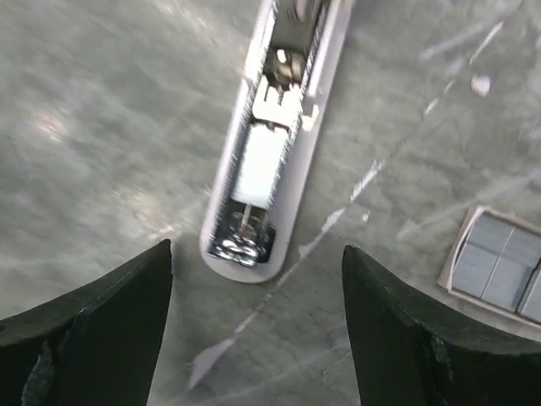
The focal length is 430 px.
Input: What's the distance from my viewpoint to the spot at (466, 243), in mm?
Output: 145 millimeters
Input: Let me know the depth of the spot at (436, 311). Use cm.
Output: 8.9 centimeters
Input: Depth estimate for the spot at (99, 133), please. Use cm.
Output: 15.8 centimeters
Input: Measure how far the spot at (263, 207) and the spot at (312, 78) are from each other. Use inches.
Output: 1.6 inches
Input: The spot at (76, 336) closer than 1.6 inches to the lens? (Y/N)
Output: N
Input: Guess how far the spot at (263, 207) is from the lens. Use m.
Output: 0.132 meters
